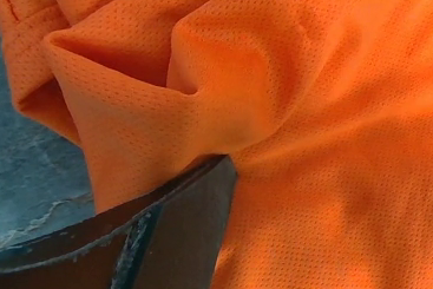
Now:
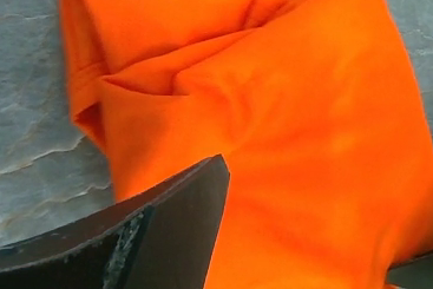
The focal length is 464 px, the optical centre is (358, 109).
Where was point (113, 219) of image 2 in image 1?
on the gripper
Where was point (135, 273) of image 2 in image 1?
on the gripper
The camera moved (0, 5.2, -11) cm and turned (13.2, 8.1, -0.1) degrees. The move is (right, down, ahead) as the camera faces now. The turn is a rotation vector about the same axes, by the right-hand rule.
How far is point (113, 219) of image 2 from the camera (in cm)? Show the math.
Match in image 1: it moves with the camera, so can't triangulate
Depth ~ 9.2 cm
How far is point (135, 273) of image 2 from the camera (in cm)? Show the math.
Match in image 1: it moves with the camera, so can't triangulate
Depth ~ 8.8 cm
